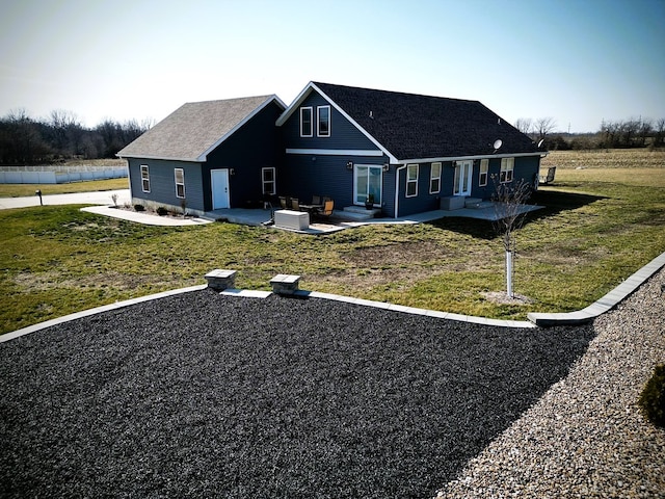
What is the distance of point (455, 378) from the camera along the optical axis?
627 centimetres

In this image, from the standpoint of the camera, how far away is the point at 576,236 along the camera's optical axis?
16.6 meters

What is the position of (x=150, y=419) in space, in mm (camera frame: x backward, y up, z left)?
(-5453, -2153, 2311)

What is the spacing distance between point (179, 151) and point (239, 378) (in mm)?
18637

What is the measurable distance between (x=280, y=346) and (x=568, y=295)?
660cm

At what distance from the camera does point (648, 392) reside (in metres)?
5.20

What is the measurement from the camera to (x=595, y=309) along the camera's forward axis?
338 inches

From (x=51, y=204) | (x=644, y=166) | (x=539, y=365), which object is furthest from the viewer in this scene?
(x=644, y=166)

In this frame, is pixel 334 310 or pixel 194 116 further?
pixel 194 116

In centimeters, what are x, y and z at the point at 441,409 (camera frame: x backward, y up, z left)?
(-559, -207, -141)

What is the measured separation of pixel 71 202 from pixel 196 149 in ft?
37.1

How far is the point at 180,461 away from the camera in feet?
15.6

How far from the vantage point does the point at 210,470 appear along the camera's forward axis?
4609mm

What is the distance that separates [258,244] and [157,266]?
12.3ft

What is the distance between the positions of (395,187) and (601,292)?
1115 centimetres

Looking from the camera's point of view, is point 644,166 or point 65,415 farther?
point 644,166

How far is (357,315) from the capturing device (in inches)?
334

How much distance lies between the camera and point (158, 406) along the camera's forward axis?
570 centimetres

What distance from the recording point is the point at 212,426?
5289 millimetres

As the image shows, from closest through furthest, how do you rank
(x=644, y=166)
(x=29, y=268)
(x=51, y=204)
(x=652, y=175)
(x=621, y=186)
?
(x=29, y=268)
(x=51, y=204)
(x=621, y=186)
(x=652, y=175)
(x=644, y=166)

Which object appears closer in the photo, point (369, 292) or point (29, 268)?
point (369, 292)

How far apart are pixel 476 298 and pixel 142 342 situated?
6.83 meters

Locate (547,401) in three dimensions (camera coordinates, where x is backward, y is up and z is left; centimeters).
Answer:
(-573, -203, -286)
